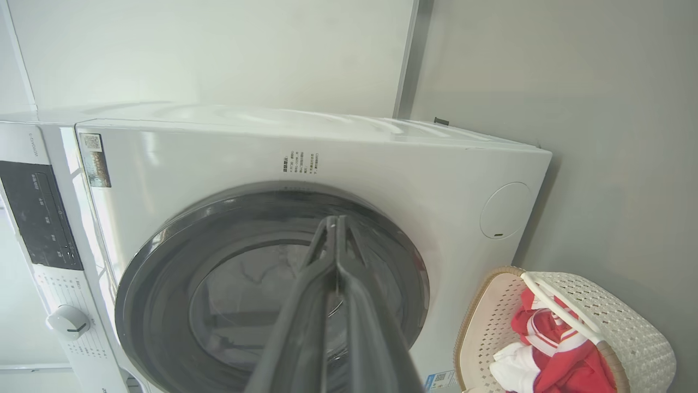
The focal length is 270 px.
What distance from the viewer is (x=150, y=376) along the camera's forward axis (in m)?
0.44

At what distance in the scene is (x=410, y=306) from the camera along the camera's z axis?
19.00 inches

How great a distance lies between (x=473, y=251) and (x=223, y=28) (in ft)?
3.00

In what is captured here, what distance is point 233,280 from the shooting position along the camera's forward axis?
0.46 metres

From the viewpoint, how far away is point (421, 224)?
463 millimetres

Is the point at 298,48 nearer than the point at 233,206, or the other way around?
the point at 233,206

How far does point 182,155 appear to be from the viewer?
34.9cm

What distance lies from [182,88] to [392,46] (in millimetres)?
688

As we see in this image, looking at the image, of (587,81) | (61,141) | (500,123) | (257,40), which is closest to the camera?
(61,141)

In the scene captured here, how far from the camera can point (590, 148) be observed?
1.406 feet

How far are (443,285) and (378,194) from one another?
0.24 metres

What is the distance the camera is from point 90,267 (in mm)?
403

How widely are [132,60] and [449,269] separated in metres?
1.04

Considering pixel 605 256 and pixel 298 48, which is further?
pixel 298 48

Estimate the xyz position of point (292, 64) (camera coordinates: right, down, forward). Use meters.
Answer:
(-0.184, -0.492, 0.858)

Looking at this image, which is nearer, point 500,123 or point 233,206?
point 233,206

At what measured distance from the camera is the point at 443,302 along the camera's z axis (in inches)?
21.43

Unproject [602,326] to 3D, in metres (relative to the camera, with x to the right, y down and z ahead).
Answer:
(0.309, 0.132, 0.316)

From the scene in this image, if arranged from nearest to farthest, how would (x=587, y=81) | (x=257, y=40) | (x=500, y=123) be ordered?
(x=587, y=81) < (x=500, y=123) < (x=257, y=40)

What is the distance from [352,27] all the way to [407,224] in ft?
2.43

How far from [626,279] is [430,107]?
0.71 m

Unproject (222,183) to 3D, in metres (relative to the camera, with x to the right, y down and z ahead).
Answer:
(-0.175, -0.048, 0.372)

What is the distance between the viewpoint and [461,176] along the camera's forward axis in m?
0.45
